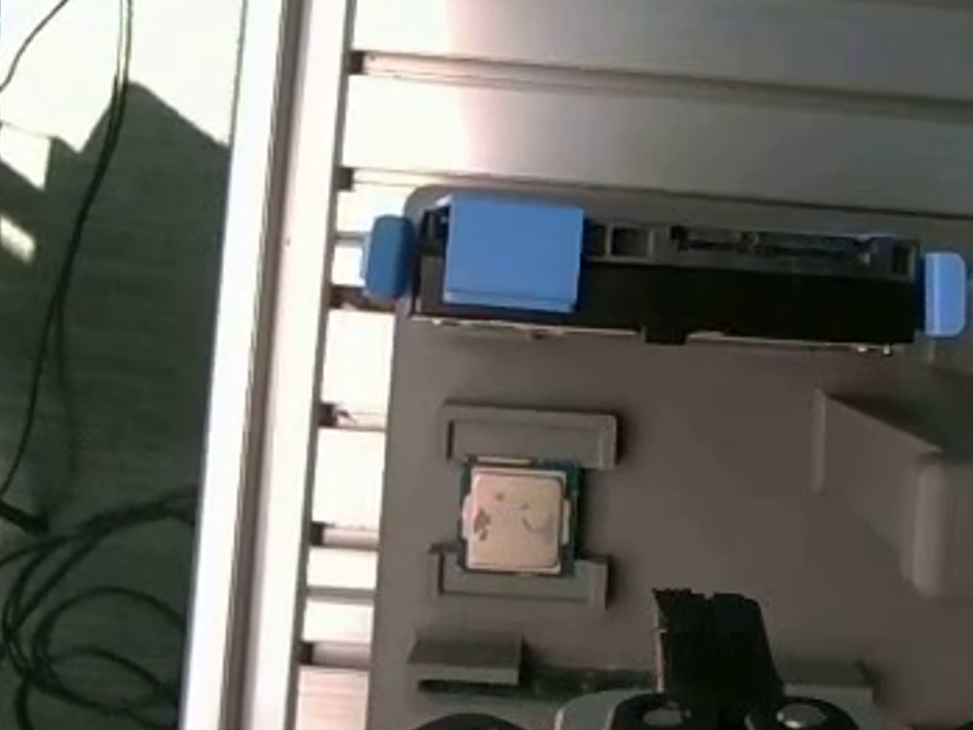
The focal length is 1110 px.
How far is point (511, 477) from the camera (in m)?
0.35
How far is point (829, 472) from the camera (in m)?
0.36
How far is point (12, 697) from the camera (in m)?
1.18
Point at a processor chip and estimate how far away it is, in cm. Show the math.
Position in the image: (517, 530)
Endpoints: (515, 572), (519, 464)
Size in pixels = sqrt((519 - 515)**2 + (572 - 464)**2) = 108 px
Real size ~ 3.5 cm
Depth = focal length * real size / size in pixels = 1110 * 3.5 / 108 = 36.0 cm
